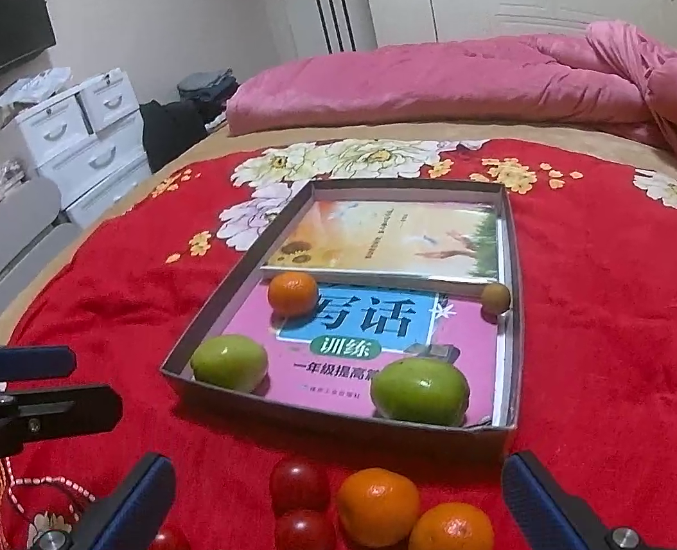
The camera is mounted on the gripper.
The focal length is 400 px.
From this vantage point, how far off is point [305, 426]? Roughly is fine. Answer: 22 cm.
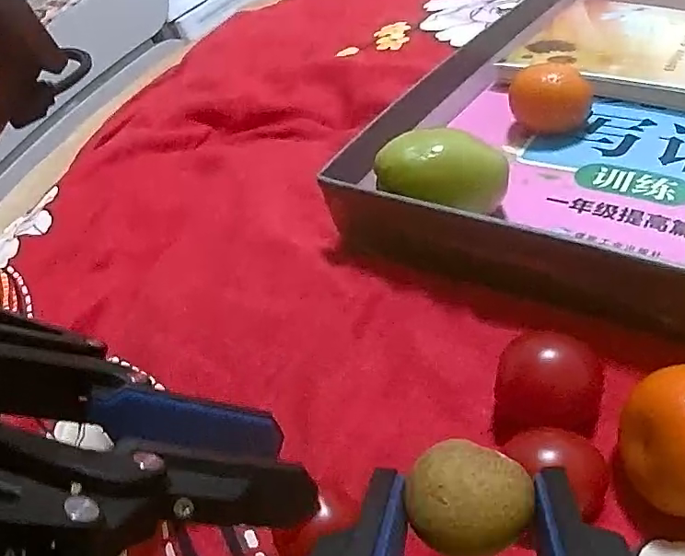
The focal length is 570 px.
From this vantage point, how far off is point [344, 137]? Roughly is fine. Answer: 34 cm.
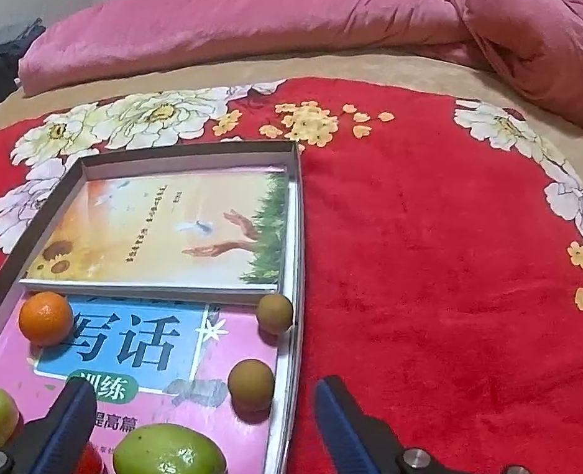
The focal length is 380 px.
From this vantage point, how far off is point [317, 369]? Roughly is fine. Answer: 21 cm.
